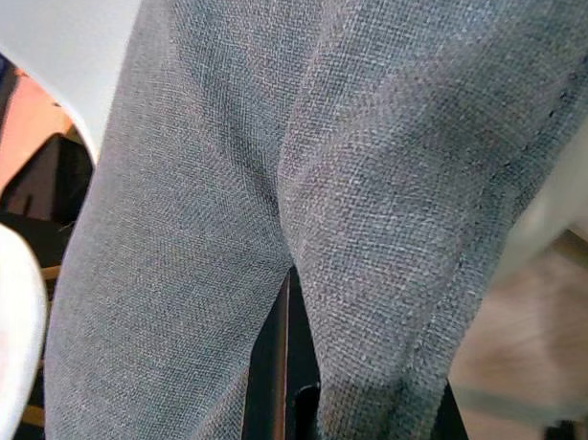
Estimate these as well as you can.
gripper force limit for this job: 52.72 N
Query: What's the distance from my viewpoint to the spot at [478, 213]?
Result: 6.3 centimeters.
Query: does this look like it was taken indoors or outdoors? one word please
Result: indoors
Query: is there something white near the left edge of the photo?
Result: yes, there is
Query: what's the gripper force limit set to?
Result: 52.72 N
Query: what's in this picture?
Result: a close-up of grey woven fabric with a fold running down it, with a dark pointed gripper part at the bottom and blurry white and dark things behind.
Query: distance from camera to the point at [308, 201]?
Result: 7.0 centimeters.
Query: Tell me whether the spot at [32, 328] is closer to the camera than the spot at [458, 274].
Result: No.
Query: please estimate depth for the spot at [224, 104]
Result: 10.7 centimeters.
